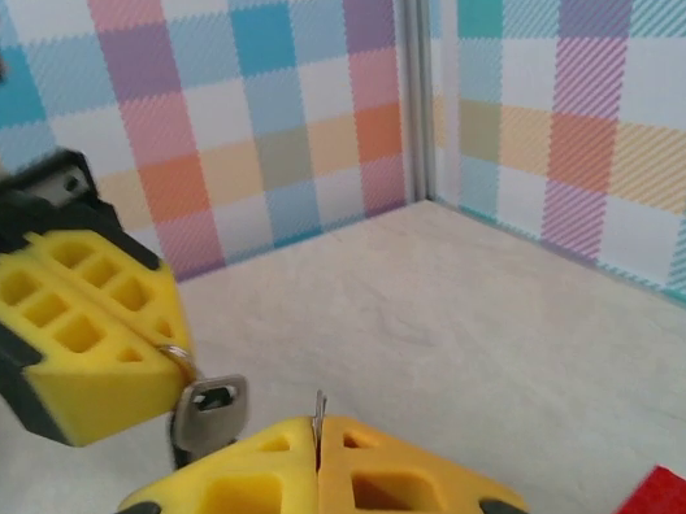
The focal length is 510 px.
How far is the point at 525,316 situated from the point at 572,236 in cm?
19.2

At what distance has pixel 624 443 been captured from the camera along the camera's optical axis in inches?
15.85

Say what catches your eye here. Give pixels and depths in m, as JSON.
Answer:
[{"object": "key", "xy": [211, 412], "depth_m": 0.140}]

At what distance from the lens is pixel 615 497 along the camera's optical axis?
36.3 cm

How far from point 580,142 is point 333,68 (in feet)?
1.205

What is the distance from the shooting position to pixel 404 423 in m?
0.442

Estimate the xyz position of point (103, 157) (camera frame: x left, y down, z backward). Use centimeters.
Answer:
(32.0, -13.3, -65.9)

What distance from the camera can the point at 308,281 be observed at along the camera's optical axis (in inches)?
26.72

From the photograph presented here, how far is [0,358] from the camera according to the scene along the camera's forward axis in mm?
125

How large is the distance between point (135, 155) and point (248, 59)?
208mm

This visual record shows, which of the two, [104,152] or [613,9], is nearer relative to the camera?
[613,9]

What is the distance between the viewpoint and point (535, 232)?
2.443 feet

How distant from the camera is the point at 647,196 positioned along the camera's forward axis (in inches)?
23.01

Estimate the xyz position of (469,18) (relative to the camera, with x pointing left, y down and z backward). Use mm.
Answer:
(-178, -337, -728)

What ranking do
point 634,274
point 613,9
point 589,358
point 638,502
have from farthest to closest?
point 634,274 > point 613,9 > point 589,358 > point 638,502

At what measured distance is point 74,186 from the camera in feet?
0.620

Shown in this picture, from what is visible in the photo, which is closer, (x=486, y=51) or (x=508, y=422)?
(x=508, y=422)

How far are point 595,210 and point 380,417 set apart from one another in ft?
1.293
